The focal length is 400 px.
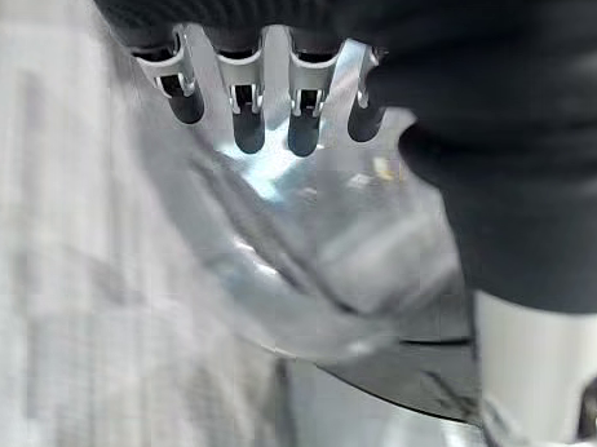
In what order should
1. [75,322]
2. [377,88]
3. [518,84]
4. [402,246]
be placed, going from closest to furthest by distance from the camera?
1. [518,84]
2. [377,88]
3. [402,246]
4. [75,322]

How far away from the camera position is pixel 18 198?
0.547 m

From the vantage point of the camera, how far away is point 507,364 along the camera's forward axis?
75 millimetres

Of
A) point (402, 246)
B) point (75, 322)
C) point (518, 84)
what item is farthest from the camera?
point (75, 322)

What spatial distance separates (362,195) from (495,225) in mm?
206

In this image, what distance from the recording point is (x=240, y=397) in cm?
56.7

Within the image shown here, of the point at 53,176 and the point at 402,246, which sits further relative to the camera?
the point at 53,176

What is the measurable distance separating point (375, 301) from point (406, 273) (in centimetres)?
4.0

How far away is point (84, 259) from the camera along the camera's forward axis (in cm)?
55.2

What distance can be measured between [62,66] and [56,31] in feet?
0.264

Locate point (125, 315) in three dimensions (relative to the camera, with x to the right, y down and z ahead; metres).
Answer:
(-0.235, 0.126, 0.545)

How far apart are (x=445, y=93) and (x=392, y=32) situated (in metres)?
0.013

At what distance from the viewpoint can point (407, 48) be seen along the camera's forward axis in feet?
0.198

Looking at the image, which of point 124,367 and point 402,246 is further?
point 124,367

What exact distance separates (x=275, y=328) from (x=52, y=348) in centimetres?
31.1

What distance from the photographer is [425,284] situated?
0.272 meters

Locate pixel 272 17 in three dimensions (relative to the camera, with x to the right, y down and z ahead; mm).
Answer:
(-5, -40, 77)

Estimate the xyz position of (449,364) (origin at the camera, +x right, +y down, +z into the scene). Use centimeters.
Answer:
(10.6, 10.0, 29.2)

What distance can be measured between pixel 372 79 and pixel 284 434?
0.596 metres

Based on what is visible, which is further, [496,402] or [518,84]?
[496,402]

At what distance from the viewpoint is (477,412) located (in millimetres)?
295

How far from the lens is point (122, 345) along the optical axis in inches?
20.72

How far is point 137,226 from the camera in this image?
23.81 inches
